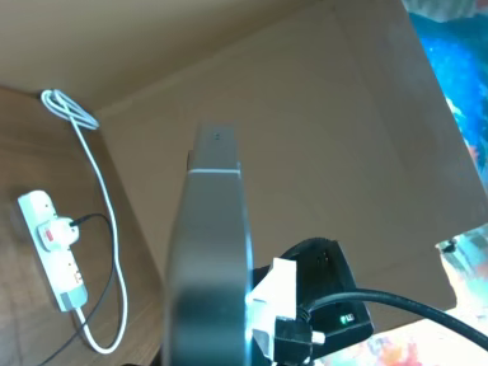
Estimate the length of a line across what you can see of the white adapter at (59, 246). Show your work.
Actual span ≈ 20.3 cm
Edge pixels: (39, 191), (82, 305)
Span in the image = √((82 - 39)² + (305 - 191)²) = 122 px
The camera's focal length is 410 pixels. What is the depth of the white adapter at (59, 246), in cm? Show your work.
Distance from the camera = focal length × actual span / span in the image = 410 × 20.3 / 122 = 68.2 cm
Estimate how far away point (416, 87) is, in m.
0.898
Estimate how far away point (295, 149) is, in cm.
97.0
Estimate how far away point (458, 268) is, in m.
2.180
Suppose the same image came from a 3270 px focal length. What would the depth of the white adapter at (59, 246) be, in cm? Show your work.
Distance from the camera = focal length × actual span / span in the image = 3270 × 20.3 / 122 = 544.1 cm
